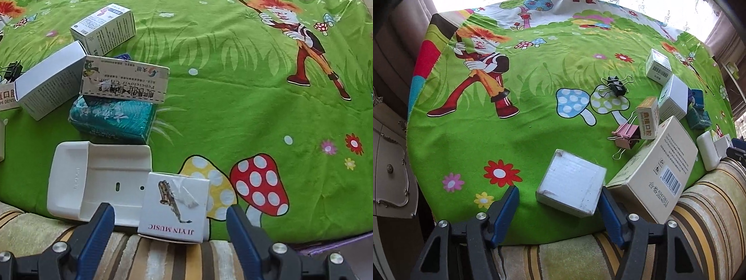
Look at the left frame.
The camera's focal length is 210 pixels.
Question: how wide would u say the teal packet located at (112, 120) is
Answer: It measures about 3.2 centimetres.

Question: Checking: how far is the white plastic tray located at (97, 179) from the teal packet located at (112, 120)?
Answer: Straight line: 5.2 centimetres.

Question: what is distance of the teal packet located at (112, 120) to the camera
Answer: Somewhere near 16.1 centimetres.

